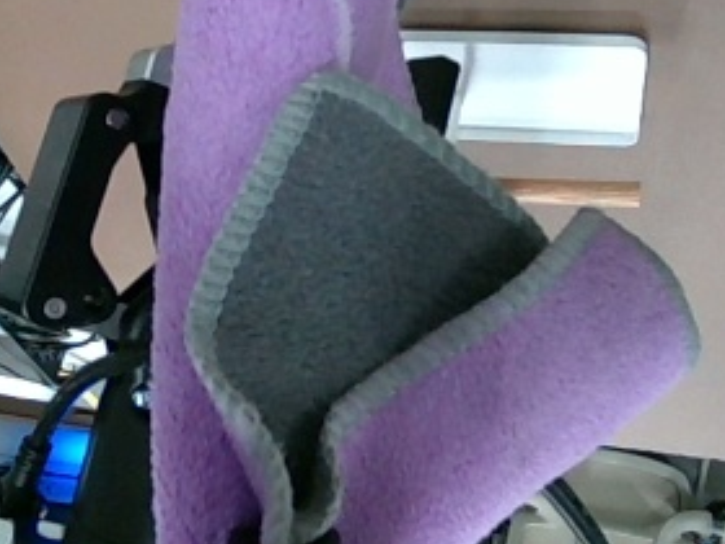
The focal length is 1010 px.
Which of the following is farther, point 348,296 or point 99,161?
point 99,161

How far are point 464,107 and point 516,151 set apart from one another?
6.7cm

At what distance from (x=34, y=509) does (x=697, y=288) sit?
2.127ft

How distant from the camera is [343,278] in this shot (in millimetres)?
177

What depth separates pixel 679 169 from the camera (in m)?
0.692

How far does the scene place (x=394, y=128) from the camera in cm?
17.6

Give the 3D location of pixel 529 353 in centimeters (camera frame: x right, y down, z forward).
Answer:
(3.1, 1.5, 18.5)

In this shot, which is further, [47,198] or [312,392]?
[47,198]

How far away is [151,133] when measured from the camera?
0.306 meters

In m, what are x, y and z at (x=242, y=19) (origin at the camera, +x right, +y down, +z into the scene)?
(-0.021, -0.044, 0.173)

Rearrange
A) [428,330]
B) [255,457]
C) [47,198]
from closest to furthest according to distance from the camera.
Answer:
1. [255,457]
2. [428,330]
3. [47,198]

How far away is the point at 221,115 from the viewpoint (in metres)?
0.175

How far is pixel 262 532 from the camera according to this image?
0.156 meters

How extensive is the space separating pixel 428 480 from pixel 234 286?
4.8cm

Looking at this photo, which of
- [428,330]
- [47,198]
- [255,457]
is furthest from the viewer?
[47,198]

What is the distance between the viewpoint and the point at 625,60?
59.1cm

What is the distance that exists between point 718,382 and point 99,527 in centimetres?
82.3

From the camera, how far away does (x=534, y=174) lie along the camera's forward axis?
0.722m

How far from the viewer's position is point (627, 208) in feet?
2.445

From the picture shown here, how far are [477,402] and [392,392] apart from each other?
18 millimetres

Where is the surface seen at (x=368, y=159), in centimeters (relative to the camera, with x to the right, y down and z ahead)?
(0.1, -2.0, 17.5)
